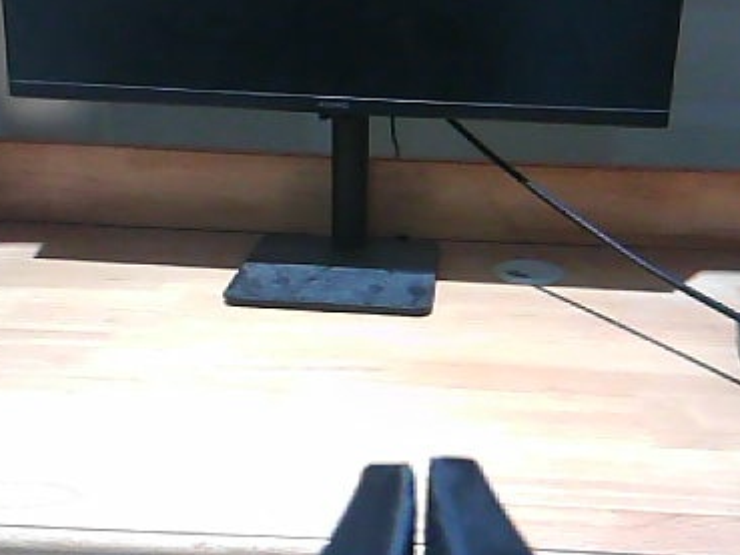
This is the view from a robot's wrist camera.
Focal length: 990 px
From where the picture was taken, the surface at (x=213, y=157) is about 0.994m away.
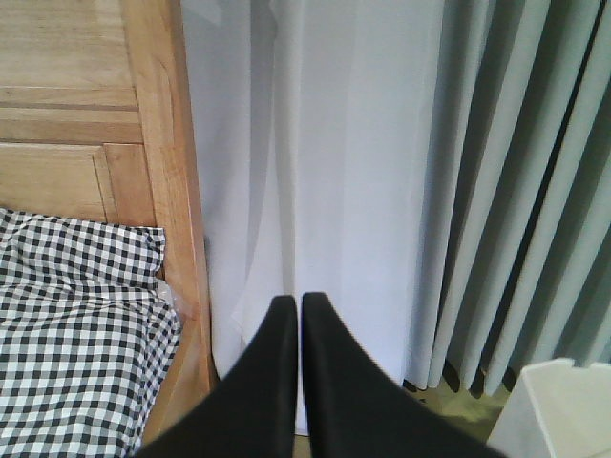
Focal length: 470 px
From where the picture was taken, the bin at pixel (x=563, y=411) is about 0.898m away.
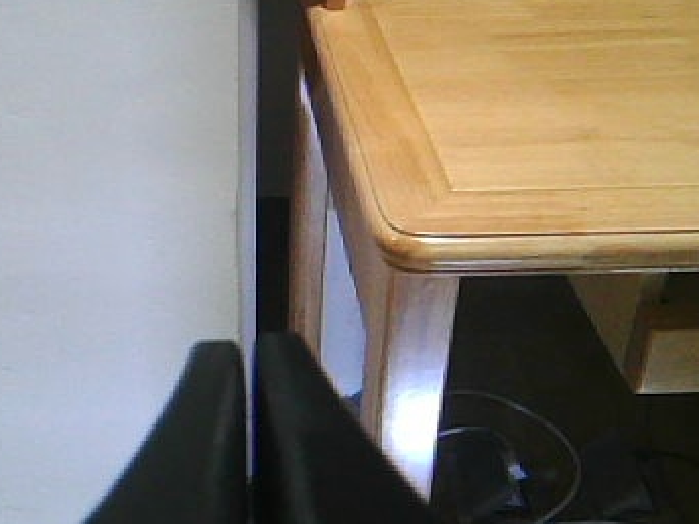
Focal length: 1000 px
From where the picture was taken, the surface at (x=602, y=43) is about 0.695m away.
